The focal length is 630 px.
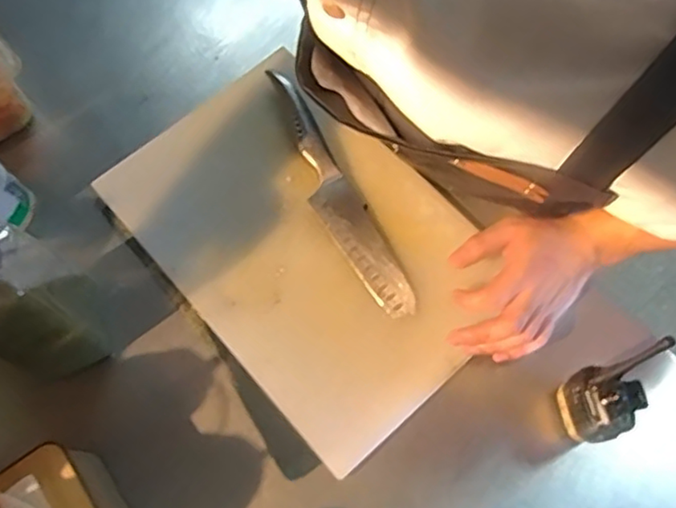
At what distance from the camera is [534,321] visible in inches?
21.87

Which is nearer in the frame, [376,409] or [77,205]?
[376,409]

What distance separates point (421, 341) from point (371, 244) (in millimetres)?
107

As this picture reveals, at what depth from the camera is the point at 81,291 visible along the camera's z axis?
2.020 feet

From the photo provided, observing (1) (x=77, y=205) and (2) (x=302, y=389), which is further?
(1) (x=77, y=205)

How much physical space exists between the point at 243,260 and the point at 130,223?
119 mm

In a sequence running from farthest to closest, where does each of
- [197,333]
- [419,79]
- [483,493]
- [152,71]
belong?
[152,71] > [197,333] > [483,493] > [419,79]

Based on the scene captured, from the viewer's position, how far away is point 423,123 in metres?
0.351

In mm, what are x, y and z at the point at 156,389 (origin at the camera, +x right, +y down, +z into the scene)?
(-179, 133, 617)

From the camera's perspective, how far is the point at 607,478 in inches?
21.69

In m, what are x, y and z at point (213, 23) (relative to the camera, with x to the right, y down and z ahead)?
(-0.147, -0.272, 0.742)

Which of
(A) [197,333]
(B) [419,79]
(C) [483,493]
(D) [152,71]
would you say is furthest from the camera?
(D) [152,71]

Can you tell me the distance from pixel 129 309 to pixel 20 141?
240 millimetres

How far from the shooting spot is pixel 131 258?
25.14 inches

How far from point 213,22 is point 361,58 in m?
0.470

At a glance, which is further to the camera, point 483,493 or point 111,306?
point 111,306

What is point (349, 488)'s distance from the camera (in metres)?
0.551

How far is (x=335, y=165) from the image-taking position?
64.5cm

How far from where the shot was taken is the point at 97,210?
2.173 ft

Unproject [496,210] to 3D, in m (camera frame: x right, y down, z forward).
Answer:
(0.160, -0.043, 0.631)

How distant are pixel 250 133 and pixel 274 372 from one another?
0.258m

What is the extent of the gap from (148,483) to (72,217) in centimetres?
28.2

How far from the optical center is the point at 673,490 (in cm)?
54.6
